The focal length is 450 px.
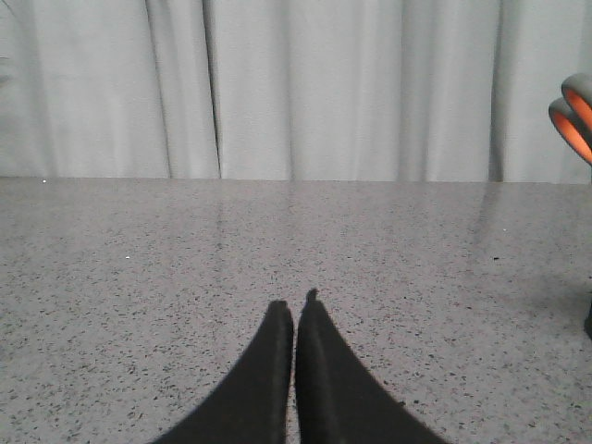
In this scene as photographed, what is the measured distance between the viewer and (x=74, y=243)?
0.44 meters

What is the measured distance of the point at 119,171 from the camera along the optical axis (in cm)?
66.2

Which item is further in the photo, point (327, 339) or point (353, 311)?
point (353, 311)

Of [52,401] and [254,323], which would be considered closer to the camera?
[52,401]

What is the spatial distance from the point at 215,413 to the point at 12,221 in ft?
1.70

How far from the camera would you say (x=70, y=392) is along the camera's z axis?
0.25 meters

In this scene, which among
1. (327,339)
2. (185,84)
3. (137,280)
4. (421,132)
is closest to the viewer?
(327,339)

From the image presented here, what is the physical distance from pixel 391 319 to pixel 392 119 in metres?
0.38

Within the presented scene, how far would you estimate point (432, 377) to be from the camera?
0.26 m

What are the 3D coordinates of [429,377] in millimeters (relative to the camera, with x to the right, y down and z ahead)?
(76, 99, 262)

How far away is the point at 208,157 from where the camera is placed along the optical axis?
2.130ft

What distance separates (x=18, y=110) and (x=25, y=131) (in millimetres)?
30

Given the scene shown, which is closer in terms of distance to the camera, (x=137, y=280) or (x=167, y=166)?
(x=137, y=280)

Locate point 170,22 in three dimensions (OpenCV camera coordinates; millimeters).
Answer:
(-167, -240, 608)

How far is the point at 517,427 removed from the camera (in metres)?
0.23

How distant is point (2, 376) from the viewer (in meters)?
0.26

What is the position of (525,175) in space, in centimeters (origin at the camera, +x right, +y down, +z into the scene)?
(33.5, -4.2, 67.3)

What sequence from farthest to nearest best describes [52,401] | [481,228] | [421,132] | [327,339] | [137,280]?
[421,132] → [481,228] → [137,280] → [52,401] → [327,339]

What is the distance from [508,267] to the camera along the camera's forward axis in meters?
0.40

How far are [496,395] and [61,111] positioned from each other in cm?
64.1

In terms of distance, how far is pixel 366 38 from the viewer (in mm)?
604

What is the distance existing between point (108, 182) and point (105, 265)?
0.888 feet

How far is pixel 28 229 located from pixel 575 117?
0.49 metres
